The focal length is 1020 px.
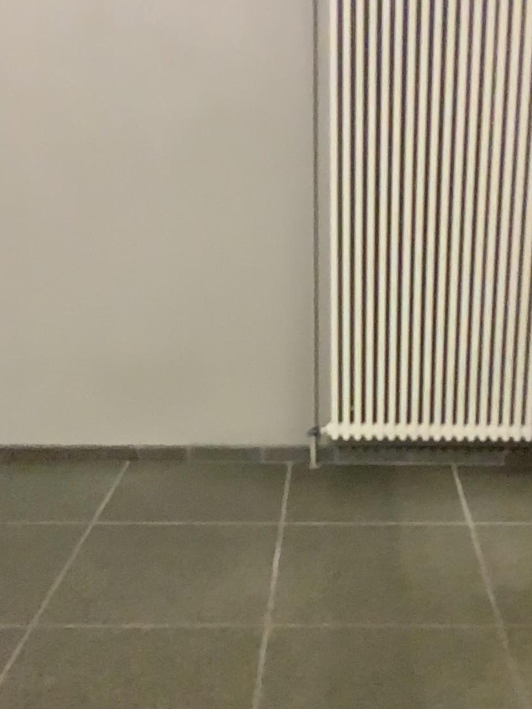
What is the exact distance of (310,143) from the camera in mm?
3915

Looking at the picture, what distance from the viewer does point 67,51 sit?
3.90 meters

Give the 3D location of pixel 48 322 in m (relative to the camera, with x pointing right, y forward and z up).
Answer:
(-0.87, 4.17, 0.12)

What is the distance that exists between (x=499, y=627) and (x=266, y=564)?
815 mm

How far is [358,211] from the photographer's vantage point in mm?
3847

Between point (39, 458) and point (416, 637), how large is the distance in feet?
6.71

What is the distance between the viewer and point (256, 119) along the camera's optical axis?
12.8ft

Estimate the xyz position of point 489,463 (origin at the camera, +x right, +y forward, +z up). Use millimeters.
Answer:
(907, 4060, -439)

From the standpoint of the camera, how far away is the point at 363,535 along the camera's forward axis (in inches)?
137

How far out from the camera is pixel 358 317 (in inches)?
155

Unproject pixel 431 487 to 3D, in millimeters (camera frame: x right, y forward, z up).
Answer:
(638, 3873, -512)

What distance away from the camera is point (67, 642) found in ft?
9.31

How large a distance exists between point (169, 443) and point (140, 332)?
1.61ft

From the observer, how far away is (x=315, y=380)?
13.5 feet

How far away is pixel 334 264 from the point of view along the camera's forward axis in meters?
3.89
